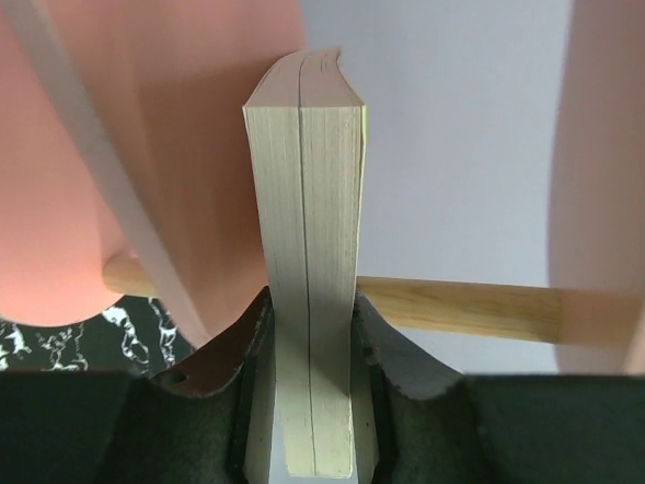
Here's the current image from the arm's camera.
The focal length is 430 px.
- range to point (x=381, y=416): 2.9 inches.
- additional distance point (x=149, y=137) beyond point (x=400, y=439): 3.4 inches.
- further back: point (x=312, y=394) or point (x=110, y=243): Point (x=110, y=243).
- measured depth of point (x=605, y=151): 6.1 inches.
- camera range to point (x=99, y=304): 12.9 inches.
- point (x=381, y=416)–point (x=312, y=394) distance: 2.7 inches.
